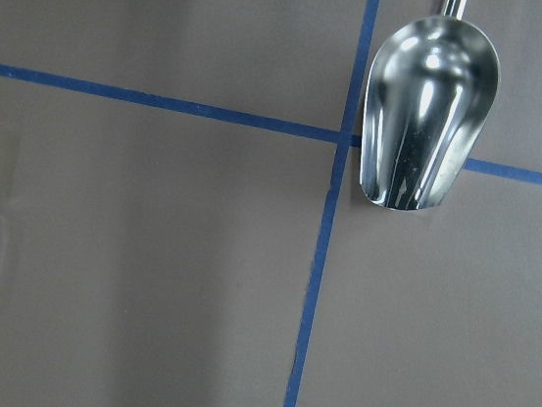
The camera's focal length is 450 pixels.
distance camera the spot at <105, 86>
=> roughly 38.2 cm
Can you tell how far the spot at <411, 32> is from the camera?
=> roughly 33.7 cm
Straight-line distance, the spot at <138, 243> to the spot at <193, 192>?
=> roughly 6.3 cm
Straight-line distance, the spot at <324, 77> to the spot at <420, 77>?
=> roughly 7.9 cm
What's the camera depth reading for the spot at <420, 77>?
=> roughly 34.2 cm
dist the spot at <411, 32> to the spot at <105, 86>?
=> roughly 24.9 cm
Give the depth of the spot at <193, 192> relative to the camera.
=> roughly 38.3 cm
